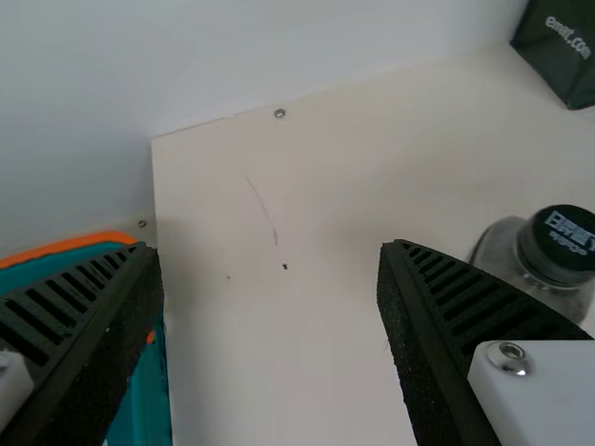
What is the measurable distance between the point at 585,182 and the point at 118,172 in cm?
56.1

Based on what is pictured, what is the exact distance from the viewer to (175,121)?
46.6 centimetres

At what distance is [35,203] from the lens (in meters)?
0.522

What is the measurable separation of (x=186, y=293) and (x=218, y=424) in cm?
12.4

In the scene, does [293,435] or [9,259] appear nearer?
[293,435]

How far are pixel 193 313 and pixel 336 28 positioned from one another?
0.345 meters

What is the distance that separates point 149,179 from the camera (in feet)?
1.768

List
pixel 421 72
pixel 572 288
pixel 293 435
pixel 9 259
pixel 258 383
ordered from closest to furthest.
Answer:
pixel 572 288, pixel 293 435, pixel 258 383, pixel 9 259, pixel 421 72

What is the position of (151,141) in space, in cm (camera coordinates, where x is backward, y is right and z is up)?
(-47.8, -19.0, 10.6)

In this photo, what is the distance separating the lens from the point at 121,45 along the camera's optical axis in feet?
1.220

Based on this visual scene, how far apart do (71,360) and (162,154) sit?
428 millimetres

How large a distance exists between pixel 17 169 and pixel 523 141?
2.000 ft

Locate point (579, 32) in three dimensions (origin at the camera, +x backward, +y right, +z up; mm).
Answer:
(-387, 296, 200)

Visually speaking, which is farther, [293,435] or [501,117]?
[501,117]

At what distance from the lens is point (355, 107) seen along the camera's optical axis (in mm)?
463

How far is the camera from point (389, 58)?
467 millimetres

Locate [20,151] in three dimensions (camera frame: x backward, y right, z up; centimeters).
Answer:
(-44.5, -33.8, 8.8)

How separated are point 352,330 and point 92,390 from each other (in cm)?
28.5

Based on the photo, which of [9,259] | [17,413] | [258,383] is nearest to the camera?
[17,413]

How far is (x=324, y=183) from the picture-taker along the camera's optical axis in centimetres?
41.5

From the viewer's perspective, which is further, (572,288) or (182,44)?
(182,44)

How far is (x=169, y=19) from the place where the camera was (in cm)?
36.2

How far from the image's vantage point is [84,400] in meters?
0.072
